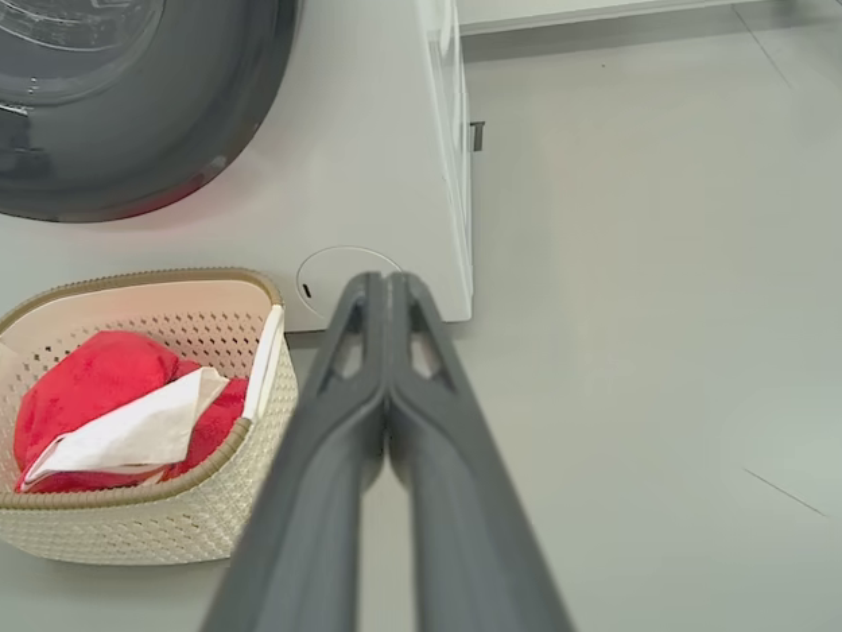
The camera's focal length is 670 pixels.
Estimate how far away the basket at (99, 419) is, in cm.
54.9
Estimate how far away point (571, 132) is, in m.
0.88
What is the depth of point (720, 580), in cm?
42.7
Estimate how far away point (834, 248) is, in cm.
63.1
